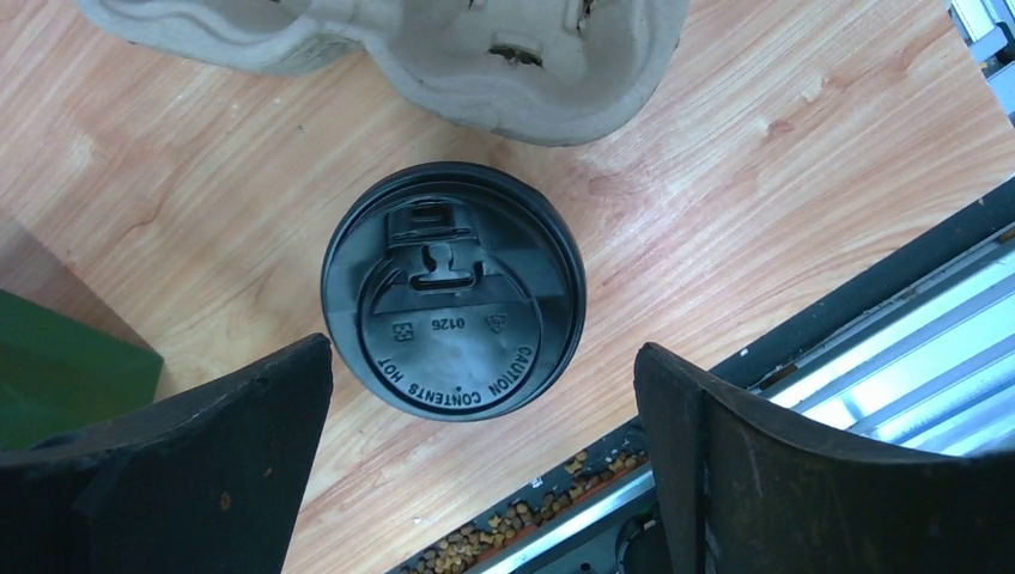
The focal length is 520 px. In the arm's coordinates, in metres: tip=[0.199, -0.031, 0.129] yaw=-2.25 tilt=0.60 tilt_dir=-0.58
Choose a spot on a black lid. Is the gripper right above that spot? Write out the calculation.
Black lid: pixel (453, 281)
Where the gripper would land: (488, 325)
Error right in the image ≈ -0.011 m
Error up in the image ≈ 0.014 m
Image right, in the arm's axes = (cos(yaw), sin(yaw)) = (cos(-2.25), sin(-2.25)) = (-0.628, -0.778)
Image up, in the arm's axes = (-sin(yaw), cos(yaw)) = (0.778, -0.628)
Move = error right · image right + error up · image up = -0.011 · (-0.628, -0.778) + 0.014 · (0.778, -0.628) = (0.018, 0.000) m
Goal = tip + move = (0.199, -0.031) + (0.018, 0.000) = (0.217, -0.031) m
Distance to move = √(0.018² + 0.000²) = 0.018 m
Lined up (within 0.02 m)? 0.018 < 0.02, so yes
